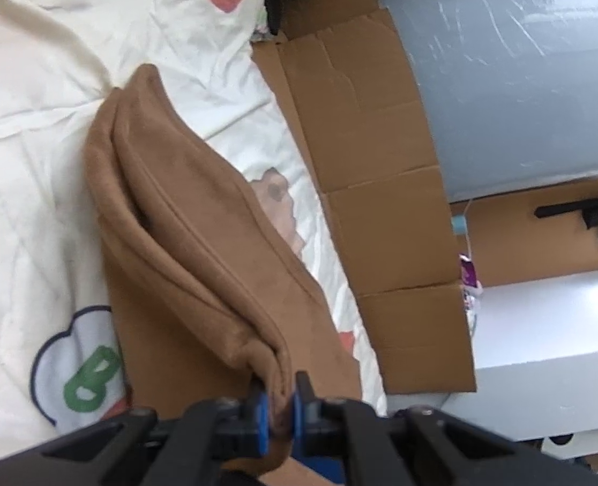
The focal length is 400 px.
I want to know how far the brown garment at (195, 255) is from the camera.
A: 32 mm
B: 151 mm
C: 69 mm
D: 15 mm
B
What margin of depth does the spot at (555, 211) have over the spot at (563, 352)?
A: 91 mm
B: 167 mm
B
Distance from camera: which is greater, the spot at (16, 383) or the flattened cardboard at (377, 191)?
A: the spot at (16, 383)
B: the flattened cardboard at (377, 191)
B
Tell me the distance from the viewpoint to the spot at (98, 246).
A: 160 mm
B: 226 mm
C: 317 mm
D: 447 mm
B
